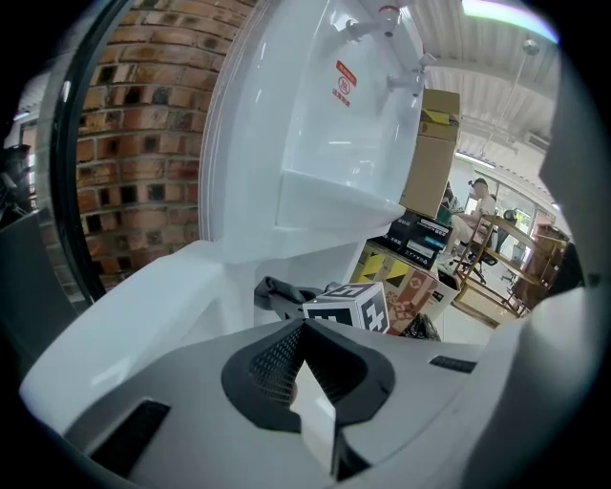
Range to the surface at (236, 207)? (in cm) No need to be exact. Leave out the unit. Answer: 7
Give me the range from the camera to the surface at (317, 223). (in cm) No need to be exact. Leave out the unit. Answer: 11
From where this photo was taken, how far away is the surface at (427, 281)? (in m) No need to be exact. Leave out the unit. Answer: 0.35
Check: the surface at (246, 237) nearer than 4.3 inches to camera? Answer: yes
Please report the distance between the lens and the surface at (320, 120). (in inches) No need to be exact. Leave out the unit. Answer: 4
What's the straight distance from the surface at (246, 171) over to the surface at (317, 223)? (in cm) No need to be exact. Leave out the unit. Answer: 6
